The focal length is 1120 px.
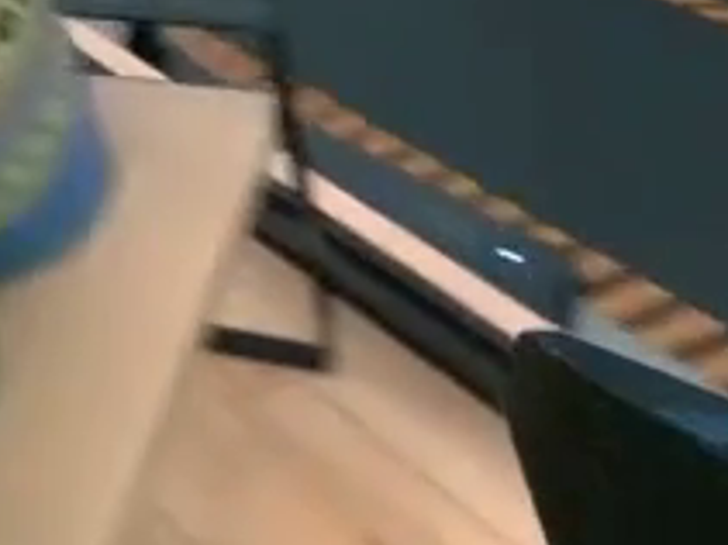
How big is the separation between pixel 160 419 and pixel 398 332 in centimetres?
18.2

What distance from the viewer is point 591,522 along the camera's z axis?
103 millimetres

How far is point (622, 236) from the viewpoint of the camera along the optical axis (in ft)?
4.794

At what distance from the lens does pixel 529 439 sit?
4.45 inches

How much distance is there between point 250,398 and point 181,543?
62mm

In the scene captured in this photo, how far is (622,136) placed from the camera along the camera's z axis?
155.0 cm

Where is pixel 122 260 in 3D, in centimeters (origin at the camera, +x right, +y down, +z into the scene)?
(-6.4, -0.3, 29.0)

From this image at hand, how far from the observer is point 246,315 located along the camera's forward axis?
0.453 meters

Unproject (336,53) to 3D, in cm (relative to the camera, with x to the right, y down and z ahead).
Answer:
(-4.5, -32.5, 167.4)

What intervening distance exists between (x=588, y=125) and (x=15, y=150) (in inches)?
53.76

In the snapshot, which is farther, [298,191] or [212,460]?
[298,191]

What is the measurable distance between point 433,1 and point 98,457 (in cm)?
153.7

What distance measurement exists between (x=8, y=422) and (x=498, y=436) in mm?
202

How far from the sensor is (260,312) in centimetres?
45.2

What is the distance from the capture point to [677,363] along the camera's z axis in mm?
1366

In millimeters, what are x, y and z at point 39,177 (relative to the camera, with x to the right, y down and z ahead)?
(-80, -23, 266)

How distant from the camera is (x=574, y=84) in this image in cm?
160.6

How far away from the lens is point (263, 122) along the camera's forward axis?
0.314 m

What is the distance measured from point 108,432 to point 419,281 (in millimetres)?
194
